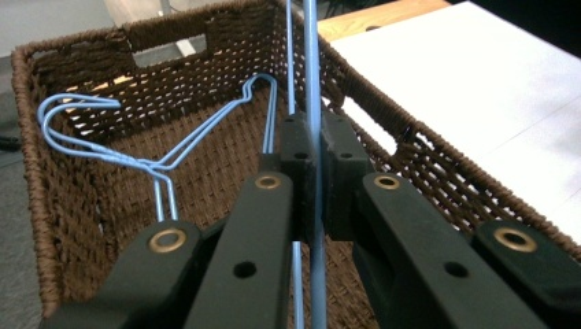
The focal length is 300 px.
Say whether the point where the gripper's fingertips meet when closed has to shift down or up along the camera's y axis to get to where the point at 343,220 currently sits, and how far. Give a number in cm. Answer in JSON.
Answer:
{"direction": "down", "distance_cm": 2.1}

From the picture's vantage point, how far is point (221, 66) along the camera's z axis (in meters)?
0.370

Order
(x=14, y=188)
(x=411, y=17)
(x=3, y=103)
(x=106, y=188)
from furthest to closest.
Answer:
(x=3, y=103), (x=14, y=188), (x=411, y=17), (x=106, y=188)

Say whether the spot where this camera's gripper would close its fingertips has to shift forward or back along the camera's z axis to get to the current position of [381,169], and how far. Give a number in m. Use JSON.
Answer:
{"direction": "forward", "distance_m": 0.178}

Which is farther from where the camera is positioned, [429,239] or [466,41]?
[466,41]

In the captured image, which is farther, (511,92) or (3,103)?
(3,103)

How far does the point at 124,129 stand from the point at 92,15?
1.397 meters

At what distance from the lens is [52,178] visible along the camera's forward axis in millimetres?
200

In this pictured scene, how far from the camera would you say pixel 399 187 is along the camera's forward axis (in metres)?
0.078

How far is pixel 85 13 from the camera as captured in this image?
4.382ft

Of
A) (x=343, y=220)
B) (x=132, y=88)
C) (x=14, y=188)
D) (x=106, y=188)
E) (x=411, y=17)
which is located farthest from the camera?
(x=14, y=188)

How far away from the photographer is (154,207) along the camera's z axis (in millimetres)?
293

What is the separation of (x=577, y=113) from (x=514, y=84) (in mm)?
92

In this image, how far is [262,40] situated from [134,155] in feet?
0.675

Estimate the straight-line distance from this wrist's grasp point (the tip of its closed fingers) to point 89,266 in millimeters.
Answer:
184

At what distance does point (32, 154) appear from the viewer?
0.608ft

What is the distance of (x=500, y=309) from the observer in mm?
46

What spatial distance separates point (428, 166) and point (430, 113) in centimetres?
20.8

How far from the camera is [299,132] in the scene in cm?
10.6

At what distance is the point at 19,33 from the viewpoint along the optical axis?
124.2 centimetres

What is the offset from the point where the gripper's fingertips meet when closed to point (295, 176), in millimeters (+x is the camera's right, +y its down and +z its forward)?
(-3, 8, -19)

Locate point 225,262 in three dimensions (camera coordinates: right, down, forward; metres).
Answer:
(-0.012, 0.018, 0.055)

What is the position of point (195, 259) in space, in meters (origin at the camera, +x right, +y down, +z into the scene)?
(-0.020, 0.020, 0.061)

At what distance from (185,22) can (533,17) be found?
79.1cm

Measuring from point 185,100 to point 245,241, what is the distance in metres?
0.355

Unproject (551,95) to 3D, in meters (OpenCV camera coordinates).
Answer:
(0.413, -0.110, 0.467)
